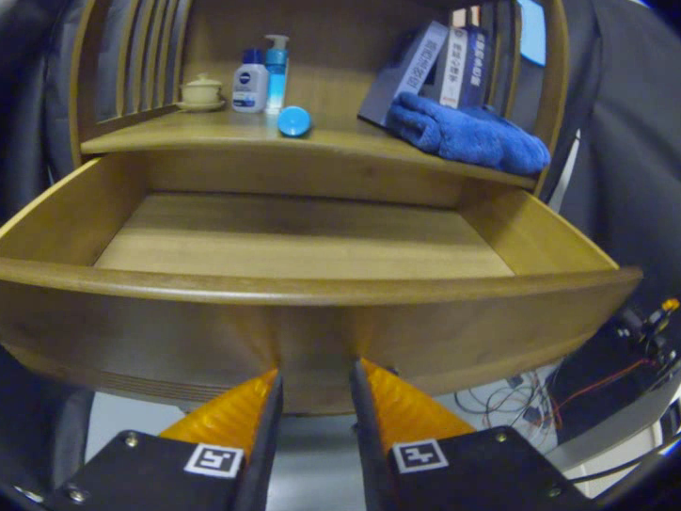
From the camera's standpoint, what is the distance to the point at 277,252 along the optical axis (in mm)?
311

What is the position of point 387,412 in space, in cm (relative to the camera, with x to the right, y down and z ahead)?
(1.8, 6.6, 9.9)

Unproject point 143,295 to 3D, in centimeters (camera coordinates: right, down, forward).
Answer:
(-8.0, 1.9, 10.6)

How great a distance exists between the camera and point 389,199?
0.454m

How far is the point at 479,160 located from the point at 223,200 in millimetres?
323

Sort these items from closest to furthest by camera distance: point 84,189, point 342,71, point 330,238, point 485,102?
1. point 84,189
2. point 330,238
3. point 485,102
4. point 342,71

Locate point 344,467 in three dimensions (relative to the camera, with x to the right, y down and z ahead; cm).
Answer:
(2.2, 57.3, 56.1)

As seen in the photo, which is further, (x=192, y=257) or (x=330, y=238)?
(x=330, y=238)

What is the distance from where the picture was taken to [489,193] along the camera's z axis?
1.292 ft

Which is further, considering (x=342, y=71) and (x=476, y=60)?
(x=342, y=71)

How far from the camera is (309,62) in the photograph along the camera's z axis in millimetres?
491

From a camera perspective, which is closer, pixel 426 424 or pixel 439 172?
pixel 426 424

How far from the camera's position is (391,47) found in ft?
1.604

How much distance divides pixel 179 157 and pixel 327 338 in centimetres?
36.4

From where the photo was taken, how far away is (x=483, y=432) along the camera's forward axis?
71 mm

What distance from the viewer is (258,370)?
0.142 metres

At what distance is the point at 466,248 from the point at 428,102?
0.215m

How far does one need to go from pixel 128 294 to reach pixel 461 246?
0.373 meters

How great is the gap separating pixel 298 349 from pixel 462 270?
260 mm

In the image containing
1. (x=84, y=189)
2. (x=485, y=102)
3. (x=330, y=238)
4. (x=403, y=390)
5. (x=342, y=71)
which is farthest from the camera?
(x=342, y=71)

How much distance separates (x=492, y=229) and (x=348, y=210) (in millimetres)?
204

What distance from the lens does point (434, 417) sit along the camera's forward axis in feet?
0.299

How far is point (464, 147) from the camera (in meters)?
0.279
